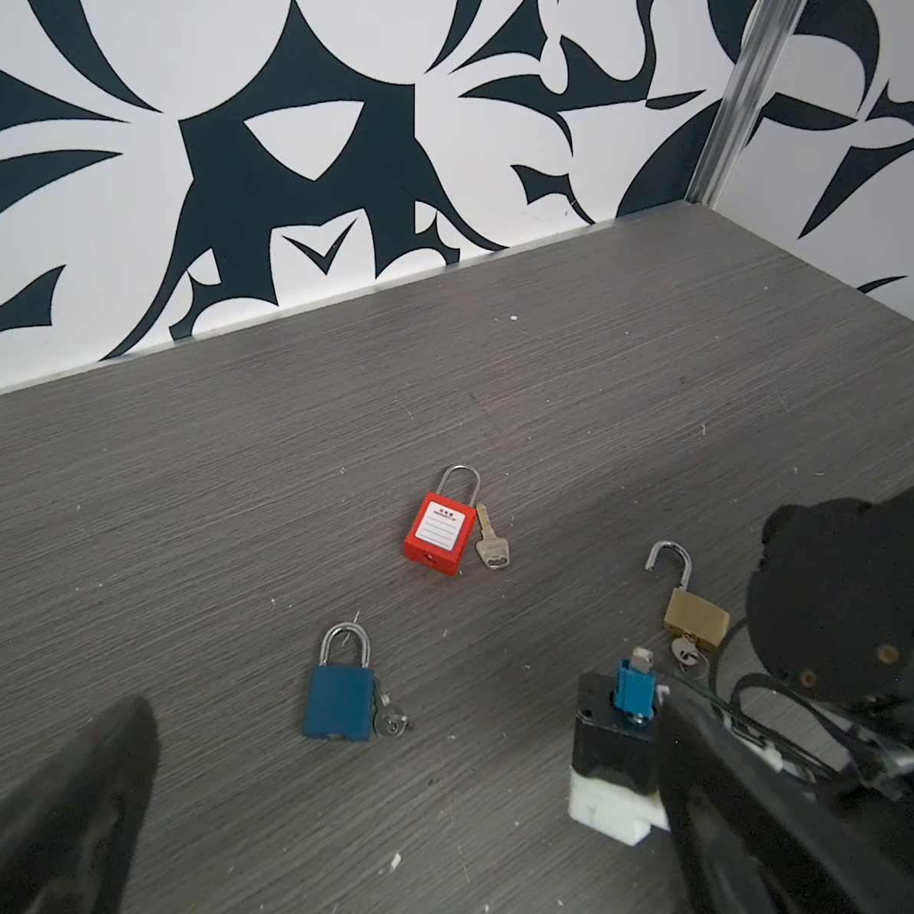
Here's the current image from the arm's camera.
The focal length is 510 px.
[request] If the arm must grab whichever item is horizontally nearer the right edge of the image, which does it take, the key at (489, 547) or the silver shackle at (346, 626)?
[reply] the key
[request] If the blue padlock at (342, 687) were moved to the other side of the key at (489, 547), which way would it travel in the picture, left or right?
[reply] right
